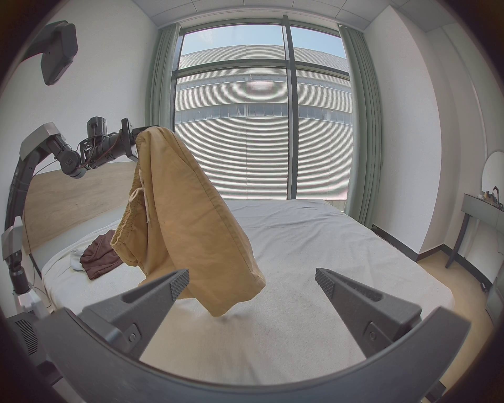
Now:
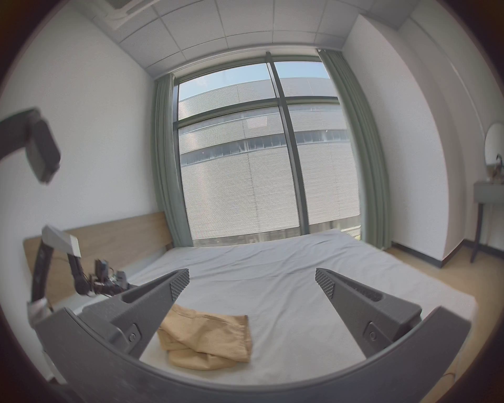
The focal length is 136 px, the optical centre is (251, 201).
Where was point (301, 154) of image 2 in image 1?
[301, 129]
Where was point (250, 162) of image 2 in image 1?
[247, 128]
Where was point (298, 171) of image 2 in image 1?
[294, 144]
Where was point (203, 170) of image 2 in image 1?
[197, 130]
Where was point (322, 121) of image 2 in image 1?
[328, 100]
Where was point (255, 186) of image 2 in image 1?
[248, 151]
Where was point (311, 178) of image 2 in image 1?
[306, 153]
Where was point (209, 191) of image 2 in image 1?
[202, 151]
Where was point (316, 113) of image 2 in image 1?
[323, 92]
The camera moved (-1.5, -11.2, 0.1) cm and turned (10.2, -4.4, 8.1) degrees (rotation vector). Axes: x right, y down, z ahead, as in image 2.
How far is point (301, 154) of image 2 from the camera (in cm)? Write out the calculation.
In image 1: (301, 129)
Lens distortion: too large to triangulate
Depth by eye ≈ 143.8 cm
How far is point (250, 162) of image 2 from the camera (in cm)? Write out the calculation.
In image 1: (247, 128)
Lens distortion: too large to triangulate
Depth by eye ≈ 158.7 cm
